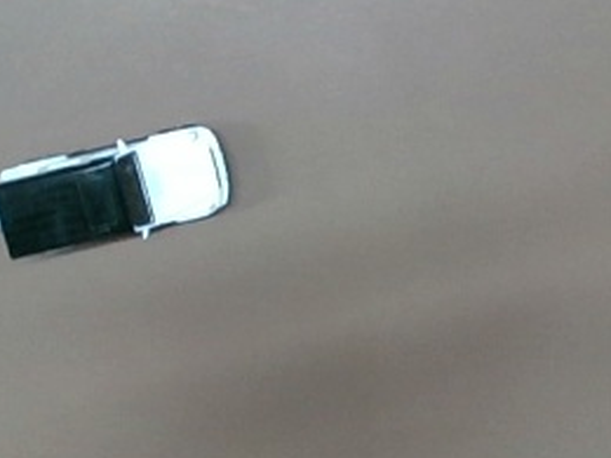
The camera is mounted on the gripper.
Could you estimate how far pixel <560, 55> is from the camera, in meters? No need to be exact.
Approximately 0.52 meters.
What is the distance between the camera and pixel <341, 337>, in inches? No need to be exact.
Approximately 22 inches.
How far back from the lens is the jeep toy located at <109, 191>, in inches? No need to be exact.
Approximately 20 inches.
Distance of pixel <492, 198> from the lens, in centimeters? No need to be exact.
Approximately 54 centimeters.
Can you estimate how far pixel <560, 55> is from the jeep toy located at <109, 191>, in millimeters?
Approximately 267 millimeters.
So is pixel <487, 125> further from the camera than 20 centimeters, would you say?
Yes.
